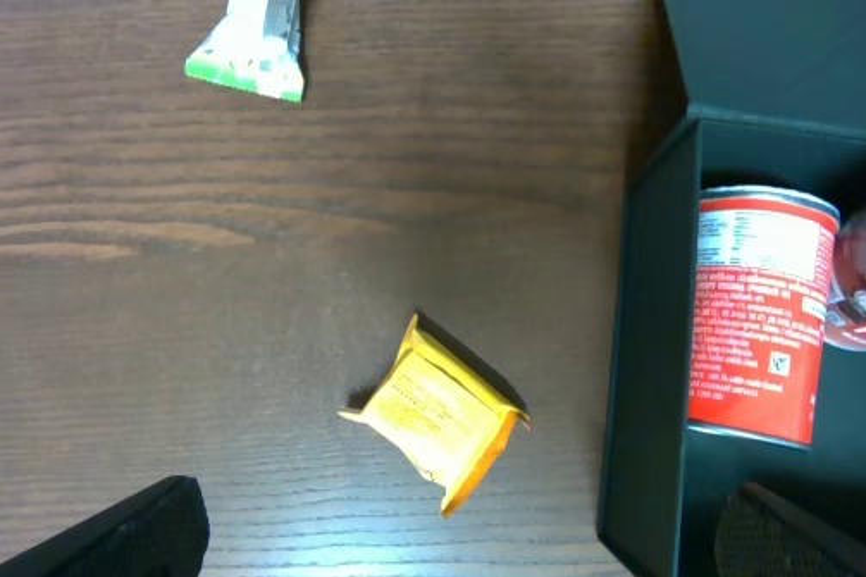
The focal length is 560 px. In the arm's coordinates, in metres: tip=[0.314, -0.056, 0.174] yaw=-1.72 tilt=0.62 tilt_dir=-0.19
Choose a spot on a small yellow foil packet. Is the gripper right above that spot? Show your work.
Small yellow foil packet: at (433, 410)
Going straight down, the gripper lands at: (442, 442)
Offset right in the picture ≈ -0.005 m
Offset up in the picture ≈ 0.014 m
Picture right, in the arm's axes = (cos(yaw), sin(yaw)) = (cos(-1.72), sin(-1.72)) = (-0.149, -0.989)
Picture up, in the arm's axes = (-sin(yaw), cos(yaw)) = (0.989, -0.149)
Move = offset right × picture right + offset up × picture up = -0.005 × (-0.149, -0.989) + 0.014 × (0.989, -0.149) = (0.015, 0.003) m
Goal = tip + move = (0.314, -0.056) + (0.015, 0.003) = (0.329, -0.053) m
Length of the move = √(0.015² + 0.003²) = 0.015 m
Lined up (within 0.02 m)? 0.015 < 0.02, so yes
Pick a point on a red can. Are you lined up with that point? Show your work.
Red can: at (767, 224)
Going straight down, the gripper lands at: (442, 442)
Offset right in the picture ≈ 0.129 m
Offset up in the picture ≈ 0.091 m
Picture right, in the arm's axes = (cos(yaw), sin(yaw)) = (cos(-1.72), sin(-1.72)) = (-0.149, -0.989)
Picture up, in the arm's axes = (-sin(yaw), cos(yaw)) = (0.989, -0.149)
Move = offset right × picture right + offset up × picture up = 0.129 × (-0.149, -0.989) + 0.091 × (0.989, -0.149) = (0.071, -0.141) m
Goal = tip + move = (0.314, -0.056) + (0.071, -0.141) = (0.385, -0.197) m
Length of the move = √(0.071² + (-0.141)²) = 0.158 m
Lined up (within 0.02 m)? 0.158 ≥ 0.02, so no
